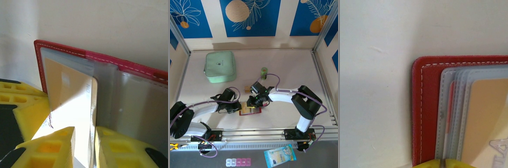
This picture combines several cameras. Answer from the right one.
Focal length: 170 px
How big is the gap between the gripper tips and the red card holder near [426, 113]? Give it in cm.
3.7 cm.

